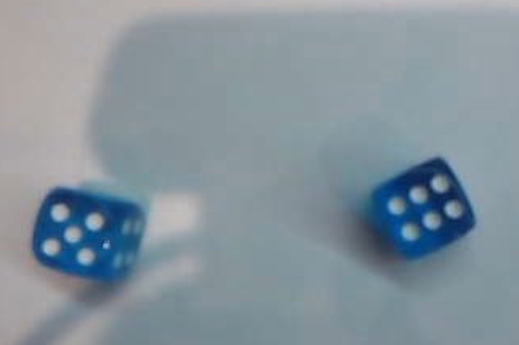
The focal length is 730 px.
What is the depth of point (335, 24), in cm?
11.1
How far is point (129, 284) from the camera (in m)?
0.112
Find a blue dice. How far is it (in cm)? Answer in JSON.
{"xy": [420, 209], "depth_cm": 10.0}
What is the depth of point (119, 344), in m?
0.112
